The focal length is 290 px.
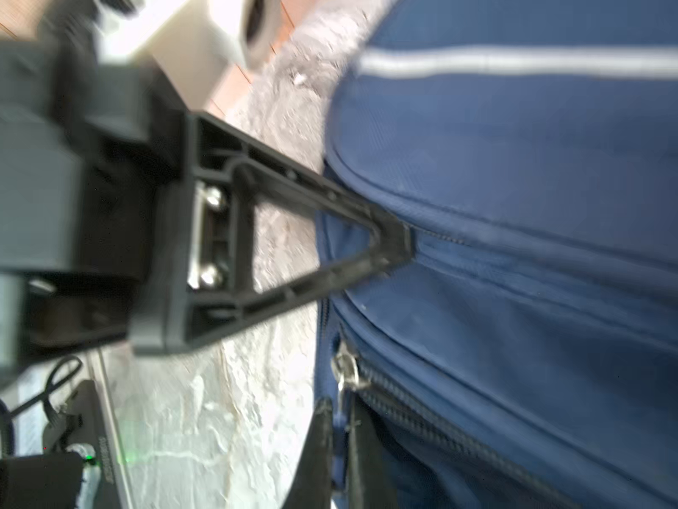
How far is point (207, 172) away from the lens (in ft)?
0.266

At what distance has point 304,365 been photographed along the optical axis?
0.706 feet

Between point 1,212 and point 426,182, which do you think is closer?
point 1,212

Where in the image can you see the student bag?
(566, 176)

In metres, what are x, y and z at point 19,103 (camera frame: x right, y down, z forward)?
(-0.061, -0.027, 0.053)

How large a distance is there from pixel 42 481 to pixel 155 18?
0.321 m

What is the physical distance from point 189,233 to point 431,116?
3.40 inches

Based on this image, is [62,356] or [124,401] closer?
[62,356]

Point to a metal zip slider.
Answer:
(345,366)

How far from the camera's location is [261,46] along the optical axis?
12.4cm

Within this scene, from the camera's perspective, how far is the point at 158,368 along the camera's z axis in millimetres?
283

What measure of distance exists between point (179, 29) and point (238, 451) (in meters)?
0.241

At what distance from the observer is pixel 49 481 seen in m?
0.226

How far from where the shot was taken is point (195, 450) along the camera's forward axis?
22.9 centimetres

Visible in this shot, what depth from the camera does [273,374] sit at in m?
0.224

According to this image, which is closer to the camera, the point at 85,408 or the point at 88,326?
the point at 88,326

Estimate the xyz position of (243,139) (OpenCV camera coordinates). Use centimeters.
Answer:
(-2.9, -3.3, 8.6)

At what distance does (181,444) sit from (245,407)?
68 mm

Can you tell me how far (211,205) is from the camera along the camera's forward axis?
84mm
